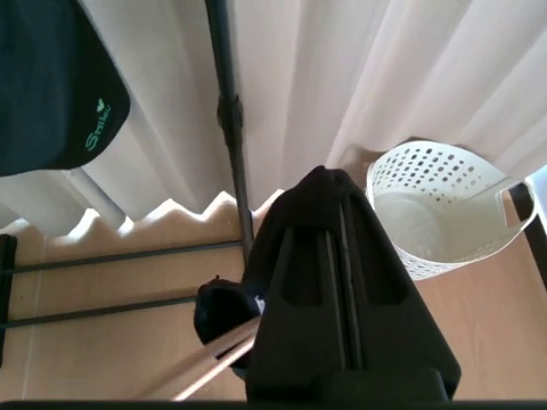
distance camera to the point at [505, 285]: 1.239 meters
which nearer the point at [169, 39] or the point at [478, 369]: the point at [169, 39]
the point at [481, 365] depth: 1.132 meters
